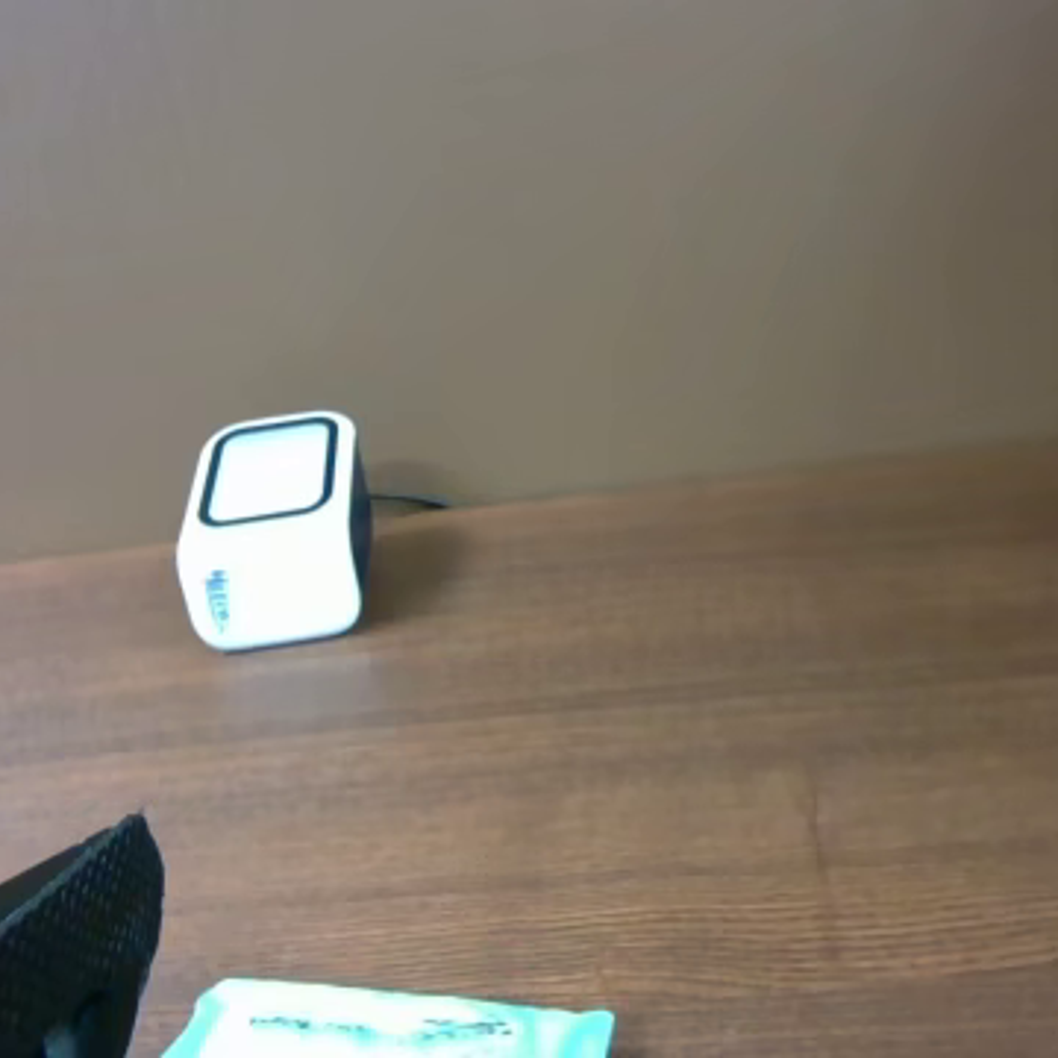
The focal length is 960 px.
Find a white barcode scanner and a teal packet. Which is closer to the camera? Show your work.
White barcode scanner: pixel (280, 518), depth ≈ 49.3 cm
Teal packet: pixel (248, 1003), depth ≈ 27.4 cm
Comparison: 27.4 < 49.3
Closer to the camera: teal packet
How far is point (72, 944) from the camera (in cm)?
7.9
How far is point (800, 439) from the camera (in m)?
0.625
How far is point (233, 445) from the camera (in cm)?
54.2
